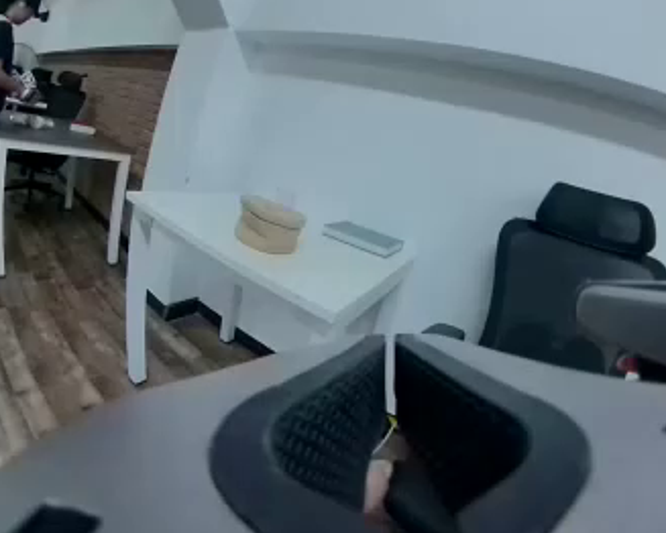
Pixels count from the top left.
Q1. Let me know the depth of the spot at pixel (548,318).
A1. 30.3 inches

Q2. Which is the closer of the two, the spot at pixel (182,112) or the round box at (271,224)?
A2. The round box at (271,224)

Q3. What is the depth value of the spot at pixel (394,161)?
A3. 41.4 inches

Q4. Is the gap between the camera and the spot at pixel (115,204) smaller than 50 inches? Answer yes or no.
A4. No

